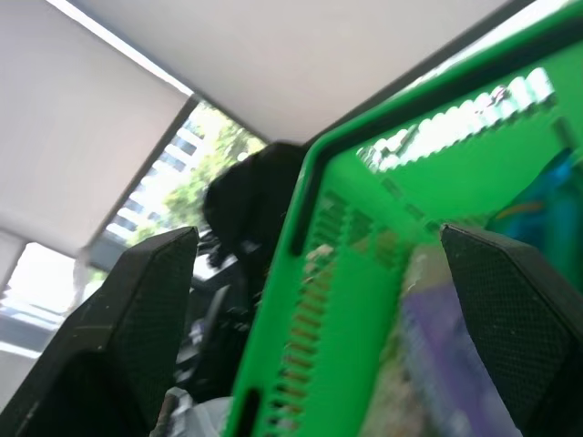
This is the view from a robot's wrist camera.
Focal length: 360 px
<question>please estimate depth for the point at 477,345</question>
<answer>roughly 3.4 inches</answer>
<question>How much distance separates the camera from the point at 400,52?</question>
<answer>roughly 28.4 inches</answer>
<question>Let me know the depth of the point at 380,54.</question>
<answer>roughly 29.0 inches</answer>
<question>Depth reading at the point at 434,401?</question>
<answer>roughly 10.2 inches</answer>
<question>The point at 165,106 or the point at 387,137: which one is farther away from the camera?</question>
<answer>the point at 165,106</answer>
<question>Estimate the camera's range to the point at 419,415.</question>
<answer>roughly 11.0 inches</answer>
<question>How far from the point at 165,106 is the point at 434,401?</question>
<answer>roughly 40.3 inches</answer>
